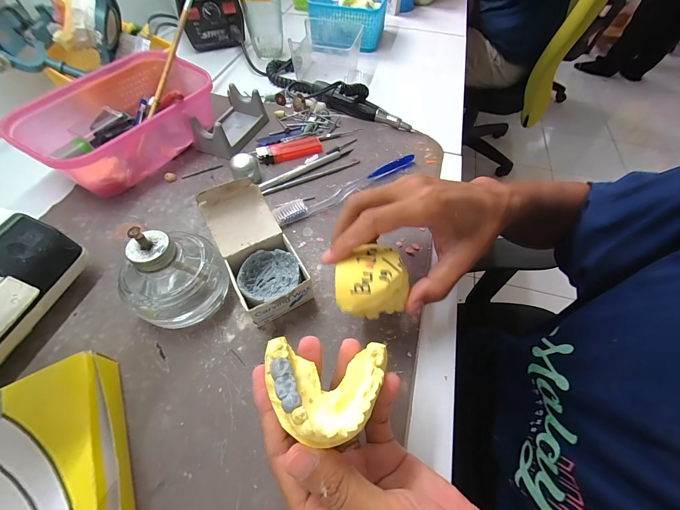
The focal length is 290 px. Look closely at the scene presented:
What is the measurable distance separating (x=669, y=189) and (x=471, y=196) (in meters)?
0.186

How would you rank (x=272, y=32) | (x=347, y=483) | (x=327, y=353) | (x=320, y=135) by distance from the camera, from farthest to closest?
(x=272, y=32)
(x=320, y=135)
(x=327, y=353)
(x=347, y=483)

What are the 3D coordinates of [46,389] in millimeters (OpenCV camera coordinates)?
(-184, 84, 180)

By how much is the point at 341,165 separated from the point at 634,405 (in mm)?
320

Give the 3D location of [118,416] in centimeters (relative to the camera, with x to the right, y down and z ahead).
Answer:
(-15.5, 11.3, 20.1)

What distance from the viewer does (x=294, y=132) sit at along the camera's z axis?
384mm

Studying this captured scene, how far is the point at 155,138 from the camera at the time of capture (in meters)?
0.352

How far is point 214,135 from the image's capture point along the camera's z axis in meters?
0.337

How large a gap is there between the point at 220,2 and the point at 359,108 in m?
0.318

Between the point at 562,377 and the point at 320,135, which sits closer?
the point at 562,377

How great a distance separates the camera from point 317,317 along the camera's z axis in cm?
24.6

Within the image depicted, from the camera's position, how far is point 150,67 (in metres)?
0.365

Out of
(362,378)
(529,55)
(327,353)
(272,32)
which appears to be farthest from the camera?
(529,55)

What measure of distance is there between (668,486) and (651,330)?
0.295 ft

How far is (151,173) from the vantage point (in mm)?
337

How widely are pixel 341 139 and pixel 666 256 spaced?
13.11 inches

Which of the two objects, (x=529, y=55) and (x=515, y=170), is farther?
(x=515, y=170)

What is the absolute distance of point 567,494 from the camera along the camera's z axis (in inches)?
7.74

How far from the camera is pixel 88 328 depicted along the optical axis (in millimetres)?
236

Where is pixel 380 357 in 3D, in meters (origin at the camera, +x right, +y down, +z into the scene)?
(0.022, 0.057, 0.159)

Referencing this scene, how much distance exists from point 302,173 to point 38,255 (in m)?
0.240

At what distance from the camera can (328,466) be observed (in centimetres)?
13.5

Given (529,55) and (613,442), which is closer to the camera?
(613,442)
